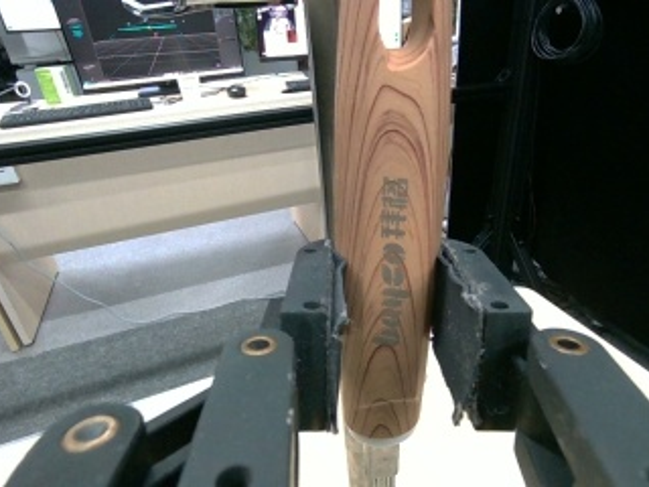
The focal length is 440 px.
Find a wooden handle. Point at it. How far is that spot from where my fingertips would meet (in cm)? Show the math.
Where the fingertips would meet: pixel (388, 273), depth ≈ 11.4 cm
Wooden handle: pixel (390, 141), depth ≈ 9.3 cm
Forward = object depth - fingertip depth = 9.3 - 11.4 = -2.1 cm
Right of the fingertips ≈ -0.1 cm
Down from the fingertips ≈ -2.9 cm
Straight-line distance = sqrt(forward^2 + right^2 + down^2) = sqrt((-2.1)^2 + (-0.1)^2 + (-2.9)^2) = 3.6 cm
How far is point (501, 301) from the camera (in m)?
0.080
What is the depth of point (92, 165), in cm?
144.6
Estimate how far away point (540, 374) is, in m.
0.068
